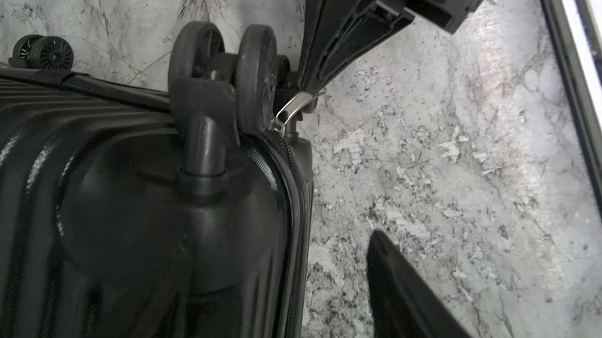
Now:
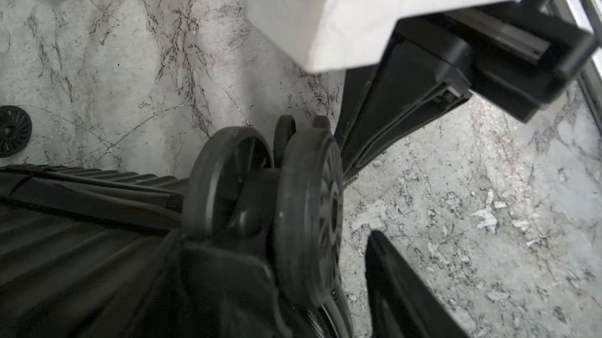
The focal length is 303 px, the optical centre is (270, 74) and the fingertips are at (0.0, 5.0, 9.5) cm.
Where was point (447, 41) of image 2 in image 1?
out of view
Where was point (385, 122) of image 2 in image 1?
[331, 34]
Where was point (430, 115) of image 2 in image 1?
[378, 34]
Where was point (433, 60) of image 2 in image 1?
out of view
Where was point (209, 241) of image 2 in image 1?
[189, 77]
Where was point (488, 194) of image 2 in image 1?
[454, 129]
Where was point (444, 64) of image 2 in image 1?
out of view
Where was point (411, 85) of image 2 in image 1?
[347, 1]
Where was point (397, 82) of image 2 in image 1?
[336, 0]
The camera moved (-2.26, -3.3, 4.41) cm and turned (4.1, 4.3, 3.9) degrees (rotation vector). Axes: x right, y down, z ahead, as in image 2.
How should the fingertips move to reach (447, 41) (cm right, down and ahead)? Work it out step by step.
Same point in image 1: out of view, so can't triangulate
Depth ≈ 11.0 cm
Right of the camera = (x − centre x) × depth ÷ focal length = (447 − 270) × 11.0 ÷ 303 = 6.4 cm
Down from the camera = (y − centre y) × depth ÷ focal length = (41 − 74) × 11.0 ÷ 303 = -1.2 cm
Offset = (right, down, depth) − fingertips = (6.4, -1.2, 11.0) − (0.0, 5.0, 9.5) = (6.4, -6.2, 1.5) cm
Between the fingers? no
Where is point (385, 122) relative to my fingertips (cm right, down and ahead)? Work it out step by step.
Same point in image 1: (331, 34)
Lens distortion: small, but non-square pixels can throw off triangulation
Depth ≈ 12.8 cm
Right of the camera = (x − centre x) × depth ÷ focal length = (385 − 270) × 12.8 ÷ 303 = 4.9 cm
Down from the camera = (y − centre y) × depth ÷ focal length = (122 − 74) × 12.8 ÷ 303 = 2.0 cm
Offset = (right, down, depth) − fingertips = (4.9, 2.0, 12.8) − (0.0, 5.0, 9.5) = (4.9, -3.0, 3.3) cm
Between the fingers? no
